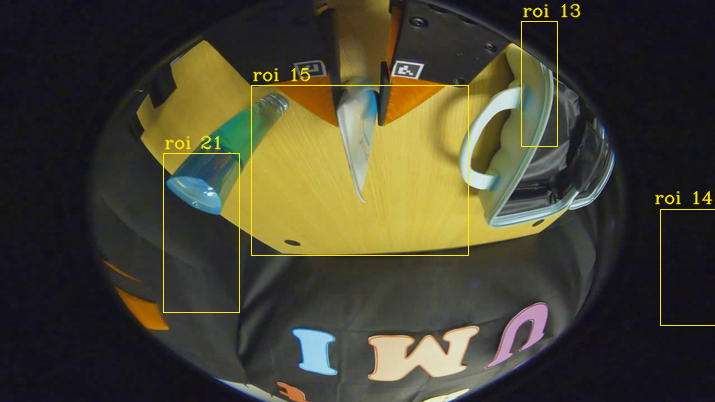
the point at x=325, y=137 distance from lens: 198 mm.
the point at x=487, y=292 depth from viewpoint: 379 mm.
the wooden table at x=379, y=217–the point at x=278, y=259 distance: 528 mm.
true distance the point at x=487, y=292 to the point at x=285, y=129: 695 mm.
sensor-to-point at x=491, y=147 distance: 183 mm.
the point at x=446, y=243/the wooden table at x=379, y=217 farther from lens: The point at x=446, y=243.
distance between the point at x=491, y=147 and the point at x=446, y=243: 404 mm.
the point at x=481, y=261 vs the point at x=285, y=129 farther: The point at x=481, y=261.
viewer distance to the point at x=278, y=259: 642 mm.
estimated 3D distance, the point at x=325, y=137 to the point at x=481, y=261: 620 mm.
